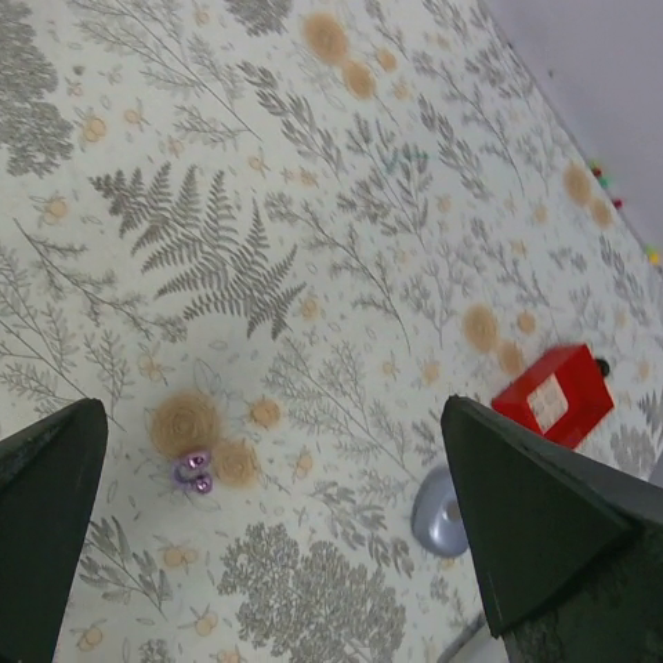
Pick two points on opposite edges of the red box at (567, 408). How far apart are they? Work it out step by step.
Physical span ≈ 7.6 cm
Endpoints: (530, 367), (589, 431)
Span in pixels = √((589 - 530)² + (431 - 367)²) = 87 px
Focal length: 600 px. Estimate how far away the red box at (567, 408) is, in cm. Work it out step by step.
Distance = focal length · physical span / span in pixels = 600 · 7.6 / 87 = 52.4 cm
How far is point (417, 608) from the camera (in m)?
0.44
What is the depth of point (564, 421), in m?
0.52
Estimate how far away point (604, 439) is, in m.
0.55
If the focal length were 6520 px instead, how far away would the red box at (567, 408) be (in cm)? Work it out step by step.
Distance = focal length · physical span / span in pixels = 6520 · 7.6 / 87 = 569.6 cm
